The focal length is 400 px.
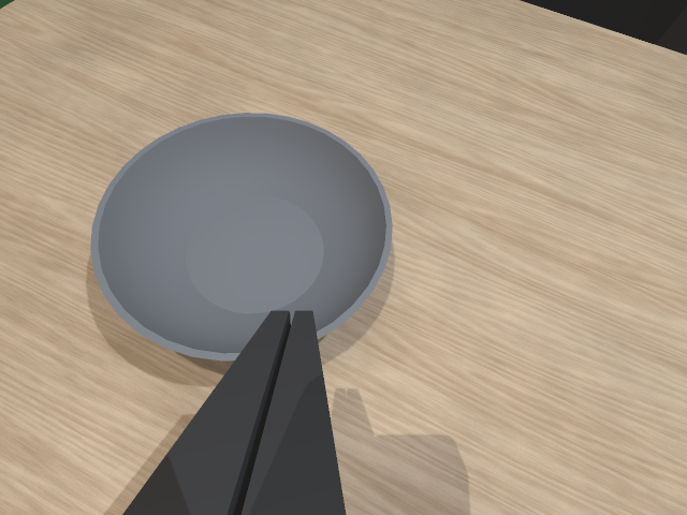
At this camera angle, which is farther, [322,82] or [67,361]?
[322,82]

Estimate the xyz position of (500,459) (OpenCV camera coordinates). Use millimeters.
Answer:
(70, 90, 178)

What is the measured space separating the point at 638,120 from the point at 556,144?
7.6 centimetres

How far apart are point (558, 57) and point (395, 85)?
0.146 m

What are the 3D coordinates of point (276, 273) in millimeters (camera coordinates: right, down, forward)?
(-35, 8, 208)

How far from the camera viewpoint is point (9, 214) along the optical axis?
21.7cm

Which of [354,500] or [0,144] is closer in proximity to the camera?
[354,500]

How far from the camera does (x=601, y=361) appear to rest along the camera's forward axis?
0.203 meters

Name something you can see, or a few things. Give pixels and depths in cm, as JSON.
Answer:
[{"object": "bowl", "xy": [239, 232], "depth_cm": 21.8}]

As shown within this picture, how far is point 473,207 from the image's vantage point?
0.245m

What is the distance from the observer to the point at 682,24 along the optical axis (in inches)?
47.71

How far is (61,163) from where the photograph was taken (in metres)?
0.236

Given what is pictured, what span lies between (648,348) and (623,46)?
27.4 cm

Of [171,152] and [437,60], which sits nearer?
[171,152]

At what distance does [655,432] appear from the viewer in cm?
18.8

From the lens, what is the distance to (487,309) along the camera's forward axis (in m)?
0.212

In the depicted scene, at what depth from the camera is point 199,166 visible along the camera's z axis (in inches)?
8.63

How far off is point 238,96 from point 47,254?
0.153m
